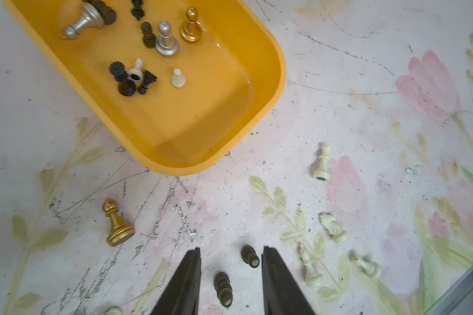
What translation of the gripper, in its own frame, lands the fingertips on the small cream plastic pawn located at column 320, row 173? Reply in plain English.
The TCP reaches the small cream plastic pawn located at column 320, row 173 after a tool-frame translation of 10.1 centimeters to the right, 5.6 centimeters down and 14.2 centimeters forward.
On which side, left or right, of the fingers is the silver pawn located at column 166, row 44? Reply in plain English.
Measured against the claw, the silver pawn located at column 166, row 44 lies left.
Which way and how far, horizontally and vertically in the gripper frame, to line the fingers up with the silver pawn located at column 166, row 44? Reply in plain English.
The alignment correction needed for the silver pawn located at column 166, row 44 in the gripper frame is 7.2 centimeters to the left and 6.8 centimeters up.
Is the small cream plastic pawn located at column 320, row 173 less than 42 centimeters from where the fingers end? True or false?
True.
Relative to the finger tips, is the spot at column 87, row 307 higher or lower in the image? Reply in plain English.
The spot at column 87, row 307 is lower in the image.
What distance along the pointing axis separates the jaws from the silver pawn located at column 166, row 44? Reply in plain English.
Measured along the approach axis, the fingertips are short of the silver pawn located at column 166, row 44 by 19.7 centimeters.
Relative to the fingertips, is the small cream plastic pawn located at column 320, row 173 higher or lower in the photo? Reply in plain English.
The small cream plastic pawn located at column 320, row 173 is higher in the photo.
